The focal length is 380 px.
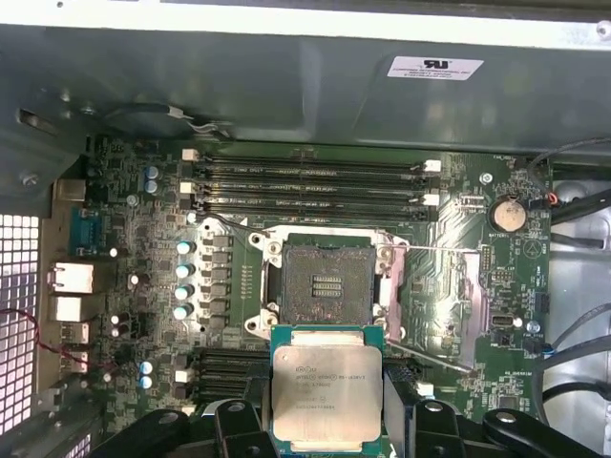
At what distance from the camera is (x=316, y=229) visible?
0.244 m

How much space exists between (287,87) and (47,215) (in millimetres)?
161

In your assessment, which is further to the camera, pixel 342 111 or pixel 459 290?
pixel 459 290

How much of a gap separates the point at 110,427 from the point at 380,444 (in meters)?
0.193

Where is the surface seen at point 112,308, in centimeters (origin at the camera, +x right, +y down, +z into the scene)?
(-12.7, 4.9, 24.6)

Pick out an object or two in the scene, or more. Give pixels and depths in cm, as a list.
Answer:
- cpu (326, 386): 14.4 cm
- open black socket (326, 284): 24.3 cm

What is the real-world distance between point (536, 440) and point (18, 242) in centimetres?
23.6

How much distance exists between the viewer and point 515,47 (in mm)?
97

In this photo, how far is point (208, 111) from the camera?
0.202 metres

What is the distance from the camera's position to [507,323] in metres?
0.233

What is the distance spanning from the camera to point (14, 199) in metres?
0.190

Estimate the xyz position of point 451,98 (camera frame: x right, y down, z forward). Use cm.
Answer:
(6.3, -5.8, 16.2)

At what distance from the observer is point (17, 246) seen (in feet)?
0.639

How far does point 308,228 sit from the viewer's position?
0.802ft

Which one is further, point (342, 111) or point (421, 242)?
point (421, 242)

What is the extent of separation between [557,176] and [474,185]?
67 millimetres

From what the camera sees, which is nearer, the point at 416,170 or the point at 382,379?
the point at 382,379

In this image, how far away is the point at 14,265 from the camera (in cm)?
19.4
